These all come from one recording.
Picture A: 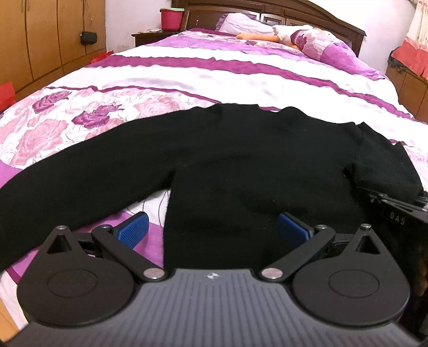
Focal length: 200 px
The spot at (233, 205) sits 17.7 cm from the camera.
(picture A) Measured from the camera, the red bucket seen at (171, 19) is 155.3 cm away.
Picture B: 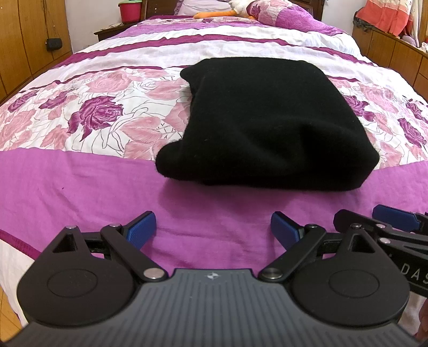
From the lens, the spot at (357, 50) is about 71.2 cm away.
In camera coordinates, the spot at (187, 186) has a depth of 17.4 cm.
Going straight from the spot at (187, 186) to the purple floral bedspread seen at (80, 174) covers 11.5 cm.
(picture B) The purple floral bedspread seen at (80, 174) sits 17.4 cm from the camera.
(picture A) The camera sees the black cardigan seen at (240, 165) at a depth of 21.7 cm.
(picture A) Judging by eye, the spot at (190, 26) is 164.4 cm from the camera.
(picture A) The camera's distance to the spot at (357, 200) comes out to 19.2 cm.
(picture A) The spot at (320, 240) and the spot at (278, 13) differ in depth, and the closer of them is the spot at (320, 240).
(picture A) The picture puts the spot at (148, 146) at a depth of 22.4 cm.
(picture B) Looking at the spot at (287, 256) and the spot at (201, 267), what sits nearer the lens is the spot at (287, 256).
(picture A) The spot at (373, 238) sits 7.1 cm from the camera.
